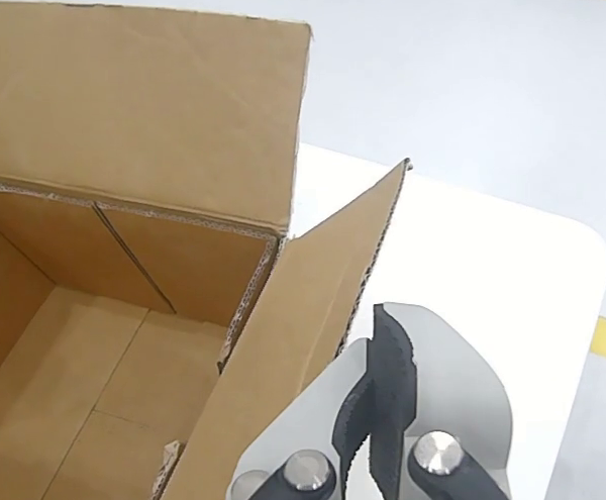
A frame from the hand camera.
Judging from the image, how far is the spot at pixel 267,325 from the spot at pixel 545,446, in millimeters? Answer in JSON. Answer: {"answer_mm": 265}
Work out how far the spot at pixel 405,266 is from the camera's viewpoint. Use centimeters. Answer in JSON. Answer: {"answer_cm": 49.0}
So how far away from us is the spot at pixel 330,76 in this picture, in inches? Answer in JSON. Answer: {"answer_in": 67.6}
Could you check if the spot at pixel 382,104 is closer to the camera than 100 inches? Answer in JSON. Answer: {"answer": true}
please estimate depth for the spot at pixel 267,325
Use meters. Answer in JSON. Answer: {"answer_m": 0.261}
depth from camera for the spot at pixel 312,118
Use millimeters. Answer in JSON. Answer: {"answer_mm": 1605}
